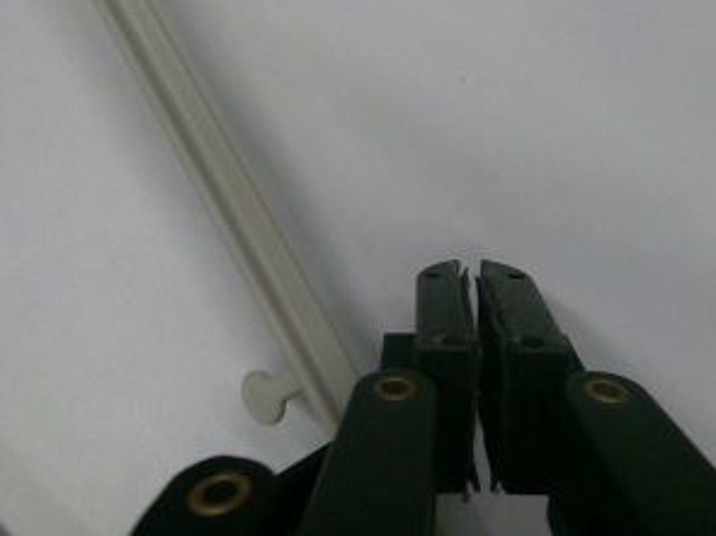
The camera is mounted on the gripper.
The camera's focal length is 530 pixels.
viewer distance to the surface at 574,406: 7 cm
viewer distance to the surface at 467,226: 13 cm
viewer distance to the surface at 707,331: 12 cm
